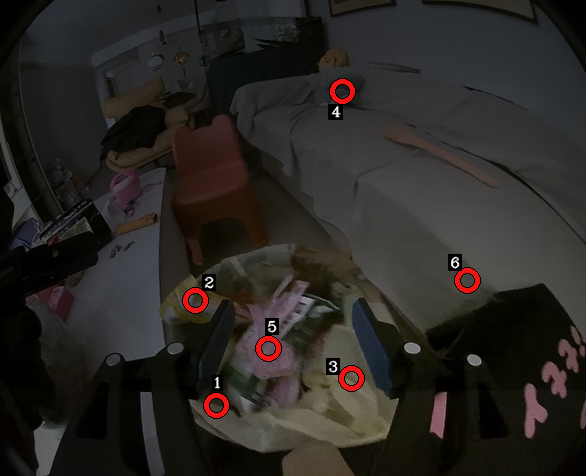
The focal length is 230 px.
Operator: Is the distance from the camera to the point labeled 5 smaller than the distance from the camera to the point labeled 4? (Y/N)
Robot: Y.
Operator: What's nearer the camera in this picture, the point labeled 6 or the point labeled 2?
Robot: The point labeled 2.
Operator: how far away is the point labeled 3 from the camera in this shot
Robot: 6.3 inches.
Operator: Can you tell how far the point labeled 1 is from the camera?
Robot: 6.0 inches.
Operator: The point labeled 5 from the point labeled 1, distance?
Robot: 3.1 inches.
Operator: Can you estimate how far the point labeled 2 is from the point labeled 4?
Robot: 50.6 inches.
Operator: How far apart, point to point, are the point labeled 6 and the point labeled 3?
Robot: 13.3 inches.
